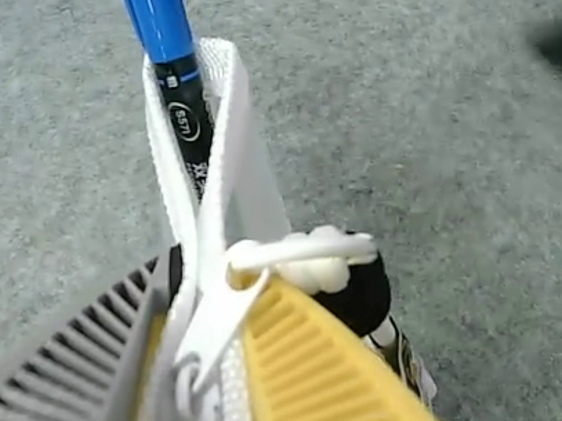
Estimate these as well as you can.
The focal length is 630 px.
[request] Can you tell how far the point at (506, 305) is from the camera in centimeters? Answer in JSON.
[reply] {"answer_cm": 33}
[request] the depth at the point at (76, 250) in centimeters? Answer in JSON.
[reply] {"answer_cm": 35}
[request] distance the point at (86, 73) and the point at (269, 286)
Give it in centimeters. Answer in JSON.
[reply] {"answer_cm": 33}
[request] The point at (86, 73) vs the point at (269, 286): is the first one farther from the camera? Answer in JSON.
[reply] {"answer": true}
[request] Identify the one closer to the camera: the point at (84, 326) or the point at (424, 137). Answer in JSON.
[reply] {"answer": "point at (84, 326)"}
[request] i need the depth for the point at (533, 163)
Give it in centimeters. Answer in JSON.
[reply] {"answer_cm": 36}
